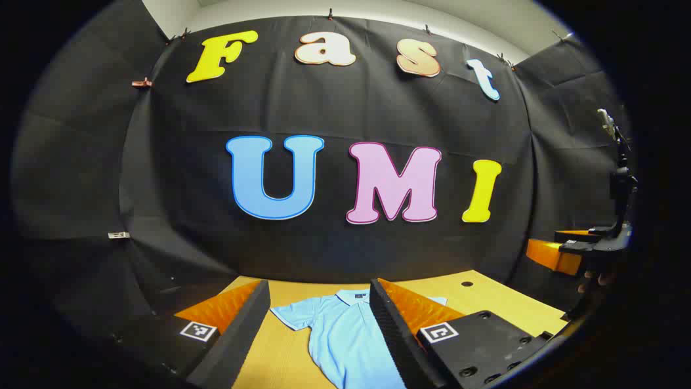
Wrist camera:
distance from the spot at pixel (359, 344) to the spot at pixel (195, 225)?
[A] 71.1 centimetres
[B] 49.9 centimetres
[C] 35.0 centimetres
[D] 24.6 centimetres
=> A
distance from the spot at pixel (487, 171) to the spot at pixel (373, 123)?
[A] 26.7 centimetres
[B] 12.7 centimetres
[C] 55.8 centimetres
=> C
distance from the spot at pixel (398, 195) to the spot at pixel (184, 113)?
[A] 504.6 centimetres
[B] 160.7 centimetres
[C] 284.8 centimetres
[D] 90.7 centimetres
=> D
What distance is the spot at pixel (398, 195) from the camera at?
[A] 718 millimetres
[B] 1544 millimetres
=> A
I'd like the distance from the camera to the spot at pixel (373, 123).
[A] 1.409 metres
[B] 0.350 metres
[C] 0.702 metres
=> C
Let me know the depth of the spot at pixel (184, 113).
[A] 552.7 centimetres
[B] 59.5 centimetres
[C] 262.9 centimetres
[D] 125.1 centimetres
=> B
